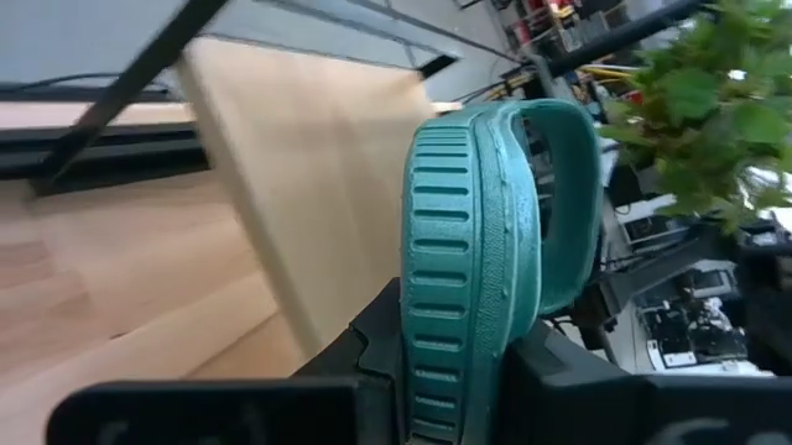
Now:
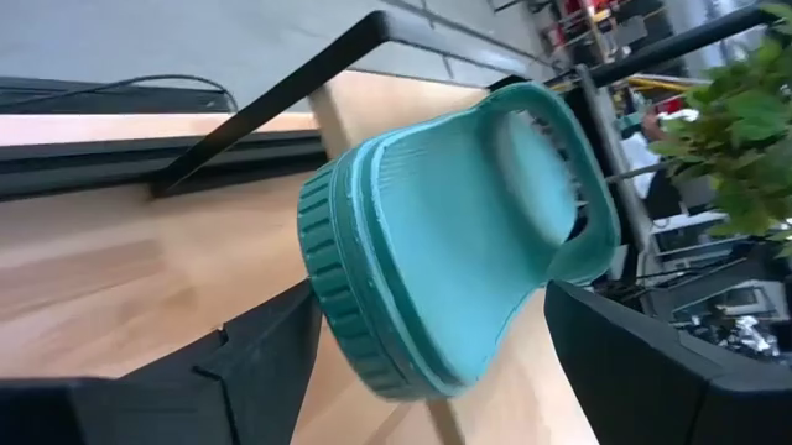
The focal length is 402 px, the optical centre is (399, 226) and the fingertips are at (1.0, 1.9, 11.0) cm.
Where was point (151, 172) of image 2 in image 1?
[22, 167]
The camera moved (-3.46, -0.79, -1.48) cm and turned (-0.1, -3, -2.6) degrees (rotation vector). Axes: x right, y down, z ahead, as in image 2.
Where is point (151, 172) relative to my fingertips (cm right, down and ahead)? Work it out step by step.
In image 1: (22, 167)
Lens distortion: small
With the camera's turn undone = (22, 167) rotated by (0.1, 3, 2.6) degrees = (63, 153)
Parallax in x = 63 - 151 = -88 px
Pixels from centre = 63 - 399 = -336 px
Depth = (focal length · move right - pixels from centre · move ahead) / parallax = (402 · (-3.46) - (-336) · (-1.48)) / (-88) = (-1390.92 - 497.28) / (-88) = -1888.2 / (-88) = 21.5 cm
Right of the camera = (x - centre x) · depth / focal length = (151 - 399) · 21.5 / 402 = -13.3 cm
Down from the camera = (y - centre y) · depth / focal length = (172 - 226) · 21.5 / 402 = -2.9 cm
Offset = (right, down, depth) - fingertips = (-13.3, -2.9, 21.5) - (1.0, 1.9, 11.0) = (-14.3, -4.8, 10.5) cm
Between the fingers? no
